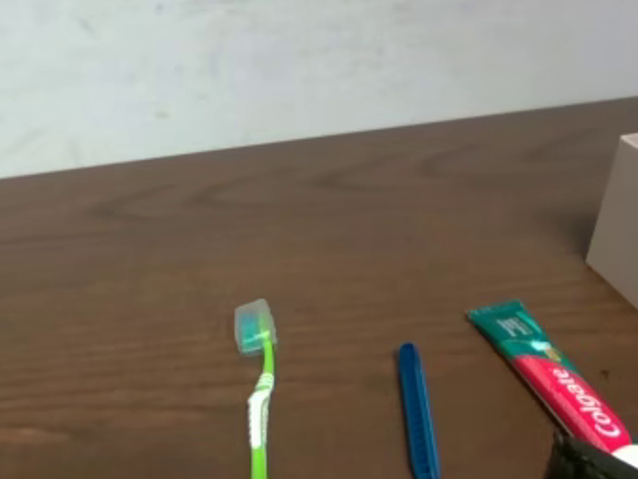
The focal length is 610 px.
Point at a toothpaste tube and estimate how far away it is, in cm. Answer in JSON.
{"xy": [503, 322], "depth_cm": 35.1}
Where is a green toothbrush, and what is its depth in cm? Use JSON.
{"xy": [254, 316], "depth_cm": 37.3}
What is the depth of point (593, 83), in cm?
64.3
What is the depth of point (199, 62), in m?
0.571
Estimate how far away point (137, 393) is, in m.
0.345
